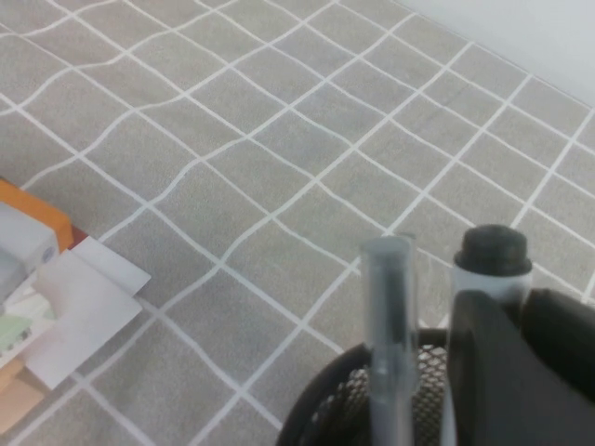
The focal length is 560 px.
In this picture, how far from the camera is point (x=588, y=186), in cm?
32.8 cm

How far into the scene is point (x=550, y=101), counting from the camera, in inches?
14.8 in

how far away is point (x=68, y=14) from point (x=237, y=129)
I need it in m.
0.137 m

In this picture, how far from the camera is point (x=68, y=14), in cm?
34.5 cm

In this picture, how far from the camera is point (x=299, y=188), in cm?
28.7 cm

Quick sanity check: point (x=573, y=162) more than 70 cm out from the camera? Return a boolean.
false

